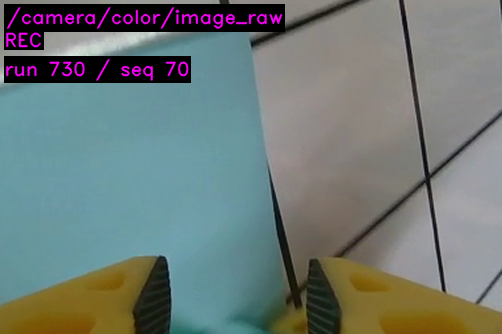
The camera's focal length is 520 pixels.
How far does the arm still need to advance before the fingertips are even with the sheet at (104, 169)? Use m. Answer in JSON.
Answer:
{"answer_m": 0.054}
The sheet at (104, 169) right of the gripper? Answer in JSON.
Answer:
{"answer": false}
